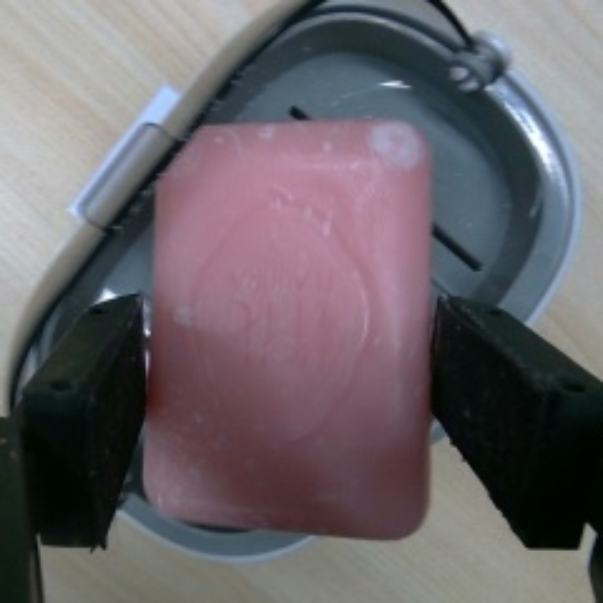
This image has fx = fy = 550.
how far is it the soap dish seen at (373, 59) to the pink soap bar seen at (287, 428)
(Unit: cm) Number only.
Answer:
10.0
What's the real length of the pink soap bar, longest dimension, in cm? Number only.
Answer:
6.9
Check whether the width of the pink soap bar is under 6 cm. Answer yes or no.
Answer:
yes
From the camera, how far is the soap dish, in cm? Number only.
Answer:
13.9
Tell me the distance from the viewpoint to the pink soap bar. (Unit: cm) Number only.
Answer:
9.0
